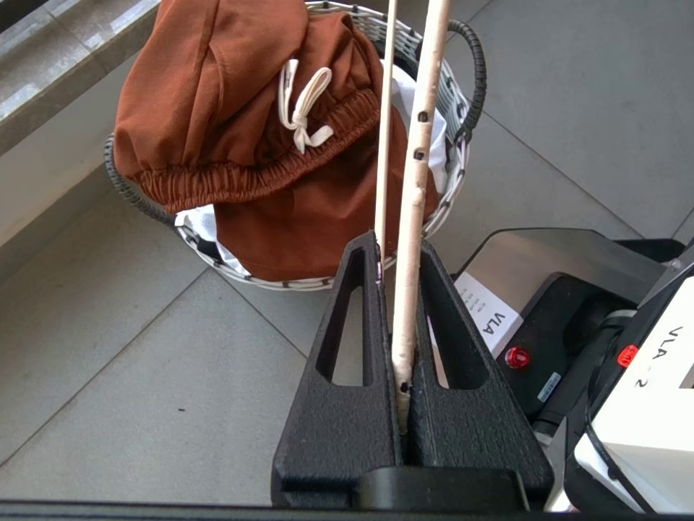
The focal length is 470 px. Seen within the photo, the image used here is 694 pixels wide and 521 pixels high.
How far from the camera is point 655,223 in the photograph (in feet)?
3.103

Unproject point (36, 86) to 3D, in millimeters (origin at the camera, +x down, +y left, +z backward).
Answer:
(-238, 425, -641)

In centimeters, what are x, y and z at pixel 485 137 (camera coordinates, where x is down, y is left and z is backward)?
(-25.3, -28.6, -97.4)

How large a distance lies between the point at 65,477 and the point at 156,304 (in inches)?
12.39

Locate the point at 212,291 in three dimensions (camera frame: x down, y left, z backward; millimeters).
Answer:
(56, 245, -860)

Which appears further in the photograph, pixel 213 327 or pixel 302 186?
pixel 213 327

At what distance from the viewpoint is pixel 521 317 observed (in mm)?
610

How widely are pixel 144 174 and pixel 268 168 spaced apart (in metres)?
0.109

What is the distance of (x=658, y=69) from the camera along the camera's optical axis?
3.426ft

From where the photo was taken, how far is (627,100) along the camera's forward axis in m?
1.018

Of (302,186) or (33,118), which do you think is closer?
(302,186)

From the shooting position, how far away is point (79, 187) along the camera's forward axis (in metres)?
0.828

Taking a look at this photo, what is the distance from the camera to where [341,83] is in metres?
0.447

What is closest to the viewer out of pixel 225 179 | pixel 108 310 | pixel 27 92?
pixel 225 179

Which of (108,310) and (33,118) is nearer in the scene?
(33,118)

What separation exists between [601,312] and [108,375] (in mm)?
787

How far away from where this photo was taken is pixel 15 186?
727 mm

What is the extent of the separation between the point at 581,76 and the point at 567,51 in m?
0.066

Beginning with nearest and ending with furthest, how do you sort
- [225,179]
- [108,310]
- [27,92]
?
1. [225,179]
2. [27,92]
3. [108,310]

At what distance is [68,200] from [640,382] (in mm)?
884

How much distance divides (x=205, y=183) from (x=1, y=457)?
688mm

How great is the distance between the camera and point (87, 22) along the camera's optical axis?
66.8 centimetres

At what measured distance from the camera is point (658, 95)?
3.367ft
